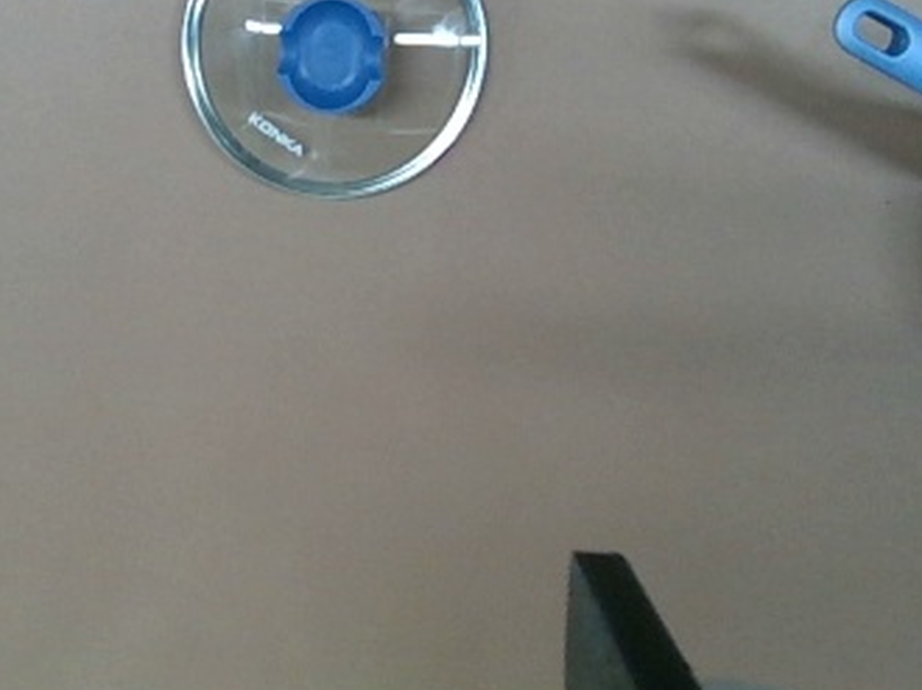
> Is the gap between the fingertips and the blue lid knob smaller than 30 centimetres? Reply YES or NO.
NO
